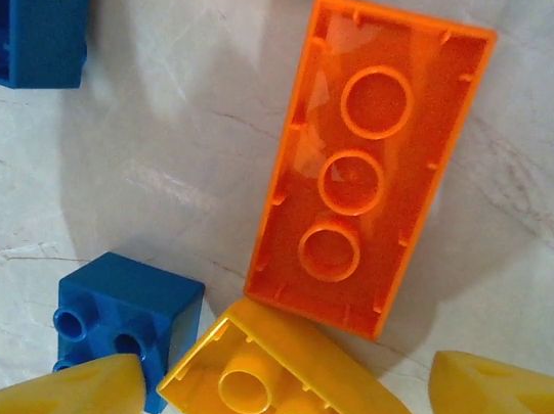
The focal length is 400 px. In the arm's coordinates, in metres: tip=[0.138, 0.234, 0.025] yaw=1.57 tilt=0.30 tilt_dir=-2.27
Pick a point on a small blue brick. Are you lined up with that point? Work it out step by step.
Small blue brick: at (129, 311)
Going straight down, the gripper lands at: (285, 373)
Gap right in the picture ≈ -0.038 m
Gap up in the picture ≈ 0.012 m
Picture right, in the arm's axes = (cos(yaw), sin(yaw)) = (cos(1.57), sin(1.57)) = (0.001, 1.000)
Picture up, in the arm's axes = (-sin(yaw), cos(yaw)) = (-1.000, 0.001)
Move = gap right * picture right + gap up * picture up = -0.038 * (0.001, 1.000) + 0.012 * (-1.000, 0.001) = (-0.012, -0.038) m
New position = tip + move = (0.138, 0.234) + (-0.012, -0.038) = (0.126, 0.196) m
Distance to move = sqrt((-0.012)^2 + (-0.038)^2) = 0.040 m
Lined up (within 0.02 m)? 0.040 >= 0.02, so no
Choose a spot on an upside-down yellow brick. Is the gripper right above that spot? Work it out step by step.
Upside-down yellow brick: at (294, 389)
Going straight down, the gripper lands at: (285, 373)
Gap right in the picture ≈ 0.002 m
Gap up in the picture ≈ -0.004 m
Picture right, in the arm's axes = (cos(yaw), sin(yaw)) = (cos(1.57), sin(1.57)) = (0.001, 1.000)
Picture up, in the arm's axes = (-sin(yaw), cos(yaw)) = (-1.000, 0.001)
Move = gap right * picture right + gap up * picture up = 0.002 * (0.001, 1.000) + (-0.004) * (-1.000, 0.001) = (0.004, 0.002) m
New position = tip + move = (0.138, 0.234) + (0.004, 0.002) = (0.142, 0.236) m
Distance to move = sqrt(0.004^2 + 0.002^2) = 0.004 m
Lined up (within 0.02 m)? 0.004 < 0.02, so yes
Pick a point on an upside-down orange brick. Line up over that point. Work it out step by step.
Upside-down orange brick: at (370, 165)
Going straight down, the gripper lands at: (285, 373)
Gap right in the picture ≈ 0.017 m
Gap up in the picture ≈ 0.047 m
Picture right, in the arm's axes = (cos(yaw), sin(yaw)) = (cos(1.57), sin(1.57)) = (0.001, 1.000)
Picture up, in the arm's axes = (-sin(yaw), cos(yaw)) = (-1.000, 0.001)
Move = gap right * picture right + gap up * picture up = 0.017 * (0.001, 1.000) + 0.047 * (-1.000, 0.001) = (-0.047, 0.017) m
New position = tip + move = (0.138, 0.234) + (-0.047, 0.017) = (0.091, 0.251) m
Distance to move = sqrt((-0.047)^2 + 0.017^2) = 0.050 m
Lined up to begin with (within 0.02 m)? 0.050 >= 0.02, so no
